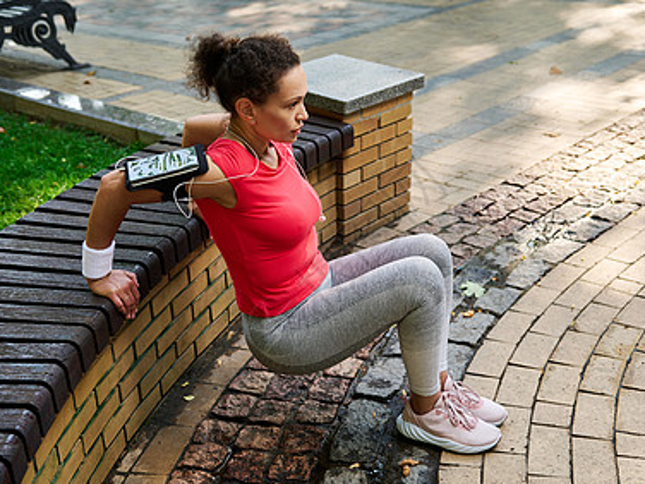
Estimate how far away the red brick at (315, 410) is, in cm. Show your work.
Edge pixels: (297, 410), (337, 413)
Real size ~ 16.0 cm
Apparent size = sqrt((337 - 297)**2 + (413 - 410)**2) = 40 px
Focal length ~ 830 px
Distance = focal length * real size / apparent size = 830 * 16.0 / 40 = 332.0 cm
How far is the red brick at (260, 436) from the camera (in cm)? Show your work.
Edge pixels: (237, 436), (278, 439)
Real size ~ 15.7 cm
Apparent size = sqrt((278 - 237)**2 + (439 - 436)**2) = 41 px
Distance = focal length * real size / apparent size = 830 * 15.7 / 41 = 317.8 cm
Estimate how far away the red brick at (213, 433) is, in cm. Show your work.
Edge pixels: (195, 430), (237, 433)
Real size ~ 16.0 cm
Apparent size = sqrt((237 - 195)**2 + (433 - 430)**2) = 42 px
Distance = focal length * real size / apparent size = 830 * 16.0 / 42 = 316.2 cm
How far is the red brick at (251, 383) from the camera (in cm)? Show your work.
Edge pixels: (228, 387), (274, 375)
Real size ~ 19.9 cm
Apparent size = sqrt((274 - 228)**2 + (387 - 375)**2) = 48 px
Distance = focal length * real size / apparent size = 830 * 19.9 / 48 = 344.1 cm
